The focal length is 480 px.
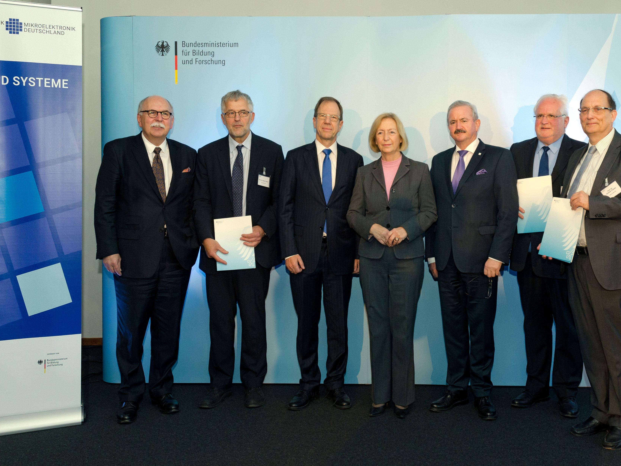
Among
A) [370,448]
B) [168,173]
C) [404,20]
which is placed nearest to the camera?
[370,448]

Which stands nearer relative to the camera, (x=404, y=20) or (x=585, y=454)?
(x=585, y=454)

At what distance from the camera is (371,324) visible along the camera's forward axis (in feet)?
10.5

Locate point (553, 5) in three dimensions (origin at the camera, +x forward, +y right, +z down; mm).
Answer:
(4910, 2390, -2243)

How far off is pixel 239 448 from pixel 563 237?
86.8 inches

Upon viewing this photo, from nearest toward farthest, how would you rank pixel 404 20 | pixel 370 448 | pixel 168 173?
1. pixel 370 448
2. pixel 168 173
3. pixel 404 20

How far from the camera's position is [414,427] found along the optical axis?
3.00m

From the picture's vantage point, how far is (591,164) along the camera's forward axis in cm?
297

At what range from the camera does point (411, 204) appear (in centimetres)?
312

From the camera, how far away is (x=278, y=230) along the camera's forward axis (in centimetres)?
338

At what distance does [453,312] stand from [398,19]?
2277mm

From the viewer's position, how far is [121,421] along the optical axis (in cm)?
297

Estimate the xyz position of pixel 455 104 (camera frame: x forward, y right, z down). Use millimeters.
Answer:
(3270, 960, -851)

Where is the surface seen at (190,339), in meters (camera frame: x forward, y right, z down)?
(3.85, -0.97, 0.86)

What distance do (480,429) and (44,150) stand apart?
3.17 metres

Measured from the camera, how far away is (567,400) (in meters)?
3.32

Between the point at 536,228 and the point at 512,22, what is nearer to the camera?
the point at 536,228

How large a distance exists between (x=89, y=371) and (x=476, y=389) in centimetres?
312

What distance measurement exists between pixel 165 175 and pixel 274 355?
5.48 ft

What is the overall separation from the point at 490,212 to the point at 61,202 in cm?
272

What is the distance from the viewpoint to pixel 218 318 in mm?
3367

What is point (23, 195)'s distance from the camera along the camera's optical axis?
112 inches

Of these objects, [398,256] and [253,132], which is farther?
[253,132]
